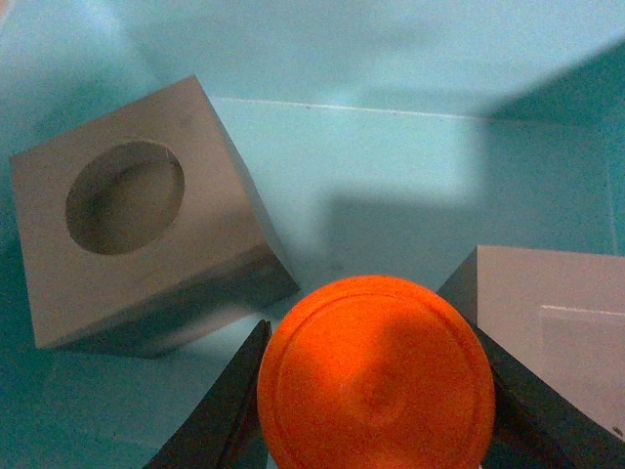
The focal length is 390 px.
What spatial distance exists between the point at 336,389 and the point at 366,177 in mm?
185

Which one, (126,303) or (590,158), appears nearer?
(126,303)

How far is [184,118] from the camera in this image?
15.4 centimetres

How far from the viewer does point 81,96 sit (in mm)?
210

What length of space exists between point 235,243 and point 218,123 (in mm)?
56

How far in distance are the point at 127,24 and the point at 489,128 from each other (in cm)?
23.1

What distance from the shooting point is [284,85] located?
0.838 ft

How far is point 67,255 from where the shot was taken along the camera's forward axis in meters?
0.136

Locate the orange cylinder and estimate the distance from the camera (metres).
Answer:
(377, 376), 0.078 metres

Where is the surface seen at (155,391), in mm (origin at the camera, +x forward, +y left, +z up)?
(203, 83, -80)

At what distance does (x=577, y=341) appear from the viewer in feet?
0.414

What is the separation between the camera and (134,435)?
19.7 cm

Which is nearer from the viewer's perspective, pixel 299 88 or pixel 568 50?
pixel 568 50

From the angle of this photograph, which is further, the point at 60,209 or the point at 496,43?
the point at 496,43

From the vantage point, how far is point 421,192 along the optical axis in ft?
0.785

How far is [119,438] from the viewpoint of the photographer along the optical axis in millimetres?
197

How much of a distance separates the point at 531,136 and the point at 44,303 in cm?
27.1

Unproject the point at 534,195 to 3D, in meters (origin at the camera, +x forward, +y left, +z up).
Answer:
(0.232, -0.133, 0.026)
